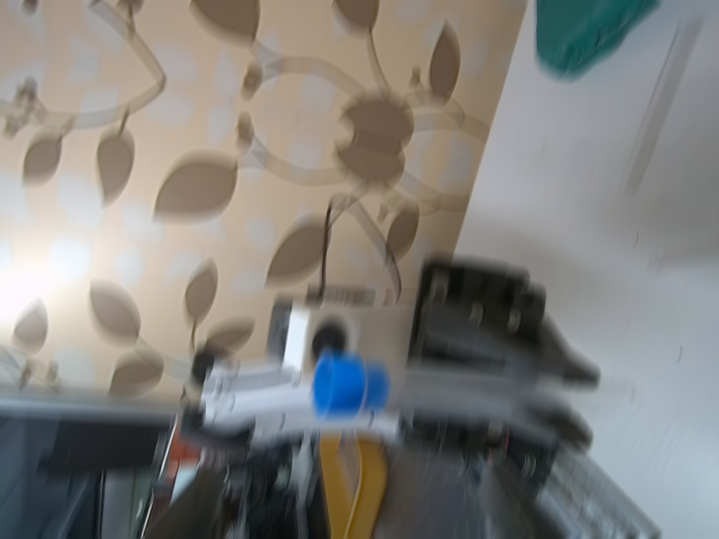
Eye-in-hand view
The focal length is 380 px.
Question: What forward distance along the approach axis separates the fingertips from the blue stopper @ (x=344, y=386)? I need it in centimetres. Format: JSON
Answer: {"result_cm": 2.3}

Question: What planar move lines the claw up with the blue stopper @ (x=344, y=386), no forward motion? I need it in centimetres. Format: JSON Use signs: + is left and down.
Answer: {"left_cm": 0.0, "down_cm": -0.9}

